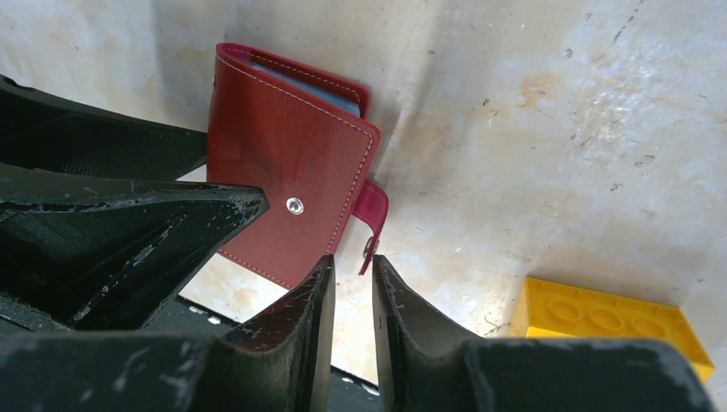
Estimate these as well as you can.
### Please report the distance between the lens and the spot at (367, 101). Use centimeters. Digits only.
15.7

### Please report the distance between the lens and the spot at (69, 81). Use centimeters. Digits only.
21.0

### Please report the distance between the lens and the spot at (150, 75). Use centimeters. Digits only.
19.0

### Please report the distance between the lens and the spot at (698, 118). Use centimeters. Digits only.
12.6

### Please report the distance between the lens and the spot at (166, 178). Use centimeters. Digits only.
18.4

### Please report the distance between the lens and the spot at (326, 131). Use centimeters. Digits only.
15.0

